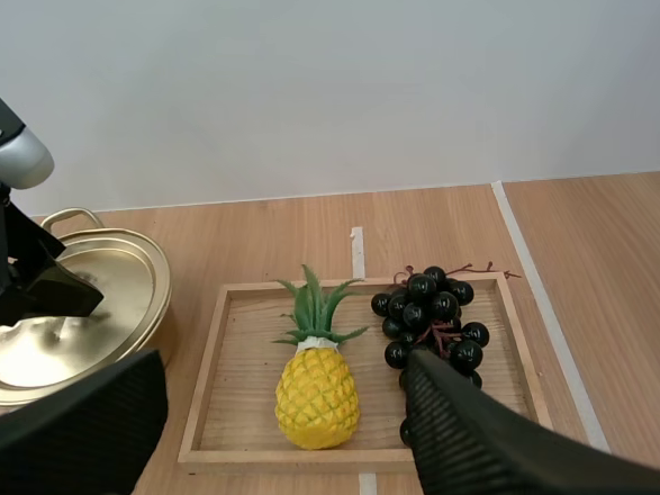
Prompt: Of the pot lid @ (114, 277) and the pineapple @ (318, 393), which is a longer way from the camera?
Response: The pot lid.

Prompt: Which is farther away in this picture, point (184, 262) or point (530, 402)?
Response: Point (184, 262).

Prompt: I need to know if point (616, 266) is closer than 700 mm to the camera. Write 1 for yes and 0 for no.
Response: 1

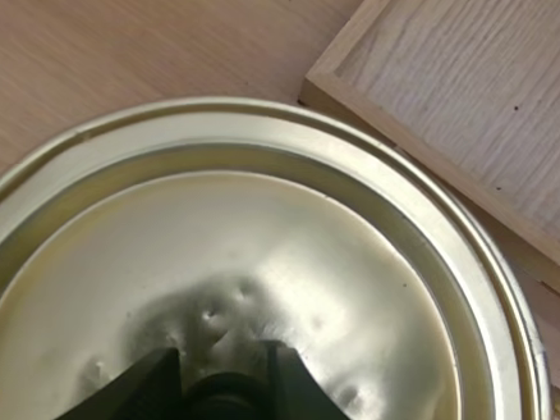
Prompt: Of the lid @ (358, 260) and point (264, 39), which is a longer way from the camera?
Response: Point (264, 39).

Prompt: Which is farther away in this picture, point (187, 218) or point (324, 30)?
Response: Point (324, 30).

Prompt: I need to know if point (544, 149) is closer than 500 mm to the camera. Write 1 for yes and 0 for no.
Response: 1

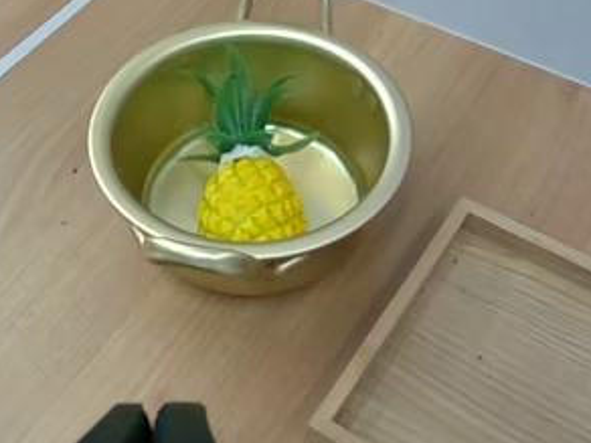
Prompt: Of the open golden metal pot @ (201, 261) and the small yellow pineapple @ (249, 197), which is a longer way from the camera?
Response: The small yellow pineapple.

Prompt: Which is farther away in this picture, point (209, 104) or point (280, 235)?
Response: Point (209, 104).

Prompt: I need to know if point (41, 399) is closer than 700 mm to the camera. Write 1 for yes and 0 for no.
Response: 1

